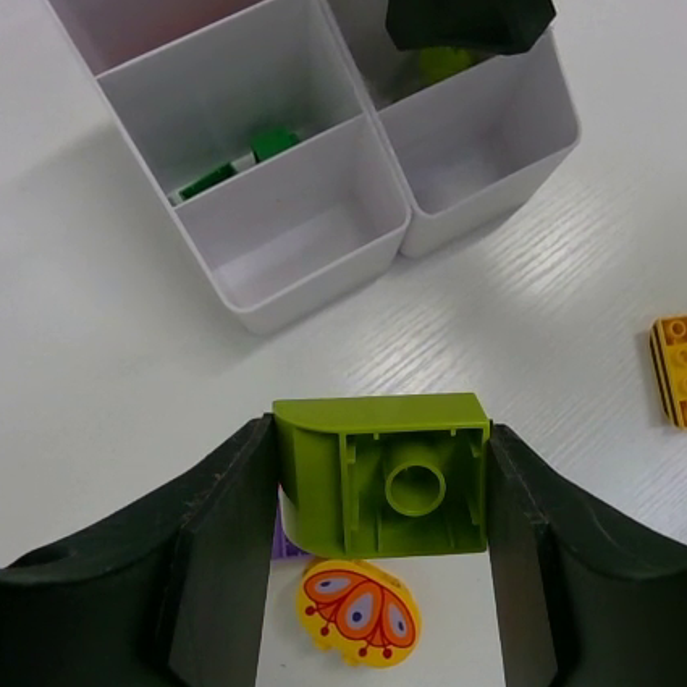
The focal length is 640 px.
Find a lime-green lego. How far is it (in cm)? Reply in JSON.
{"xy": [380, 493], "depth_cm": 13.8}
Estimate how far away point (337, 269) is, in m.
0.295
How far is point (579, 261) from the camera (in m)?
0.374
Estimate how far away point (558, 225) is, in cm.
37.6
